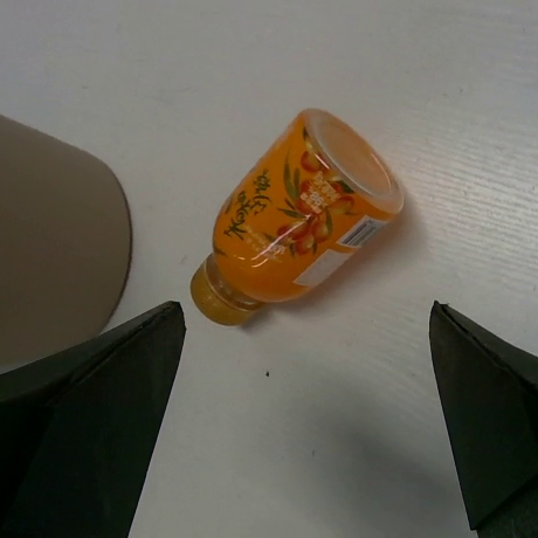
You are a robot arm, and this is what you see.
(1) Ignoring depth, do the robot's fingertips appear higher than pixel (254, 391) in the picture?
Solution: Yep.
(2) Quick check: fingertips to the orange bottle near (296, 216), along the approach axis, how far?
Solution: I'd say 0.056 meters.
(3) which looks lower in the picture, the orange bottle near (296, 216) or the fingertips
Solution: In the picture, the fingertips appear lower than the orange bottle near (296, 216).
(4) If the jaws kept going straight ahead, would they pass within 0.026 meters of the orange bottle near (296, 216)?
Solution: Yep
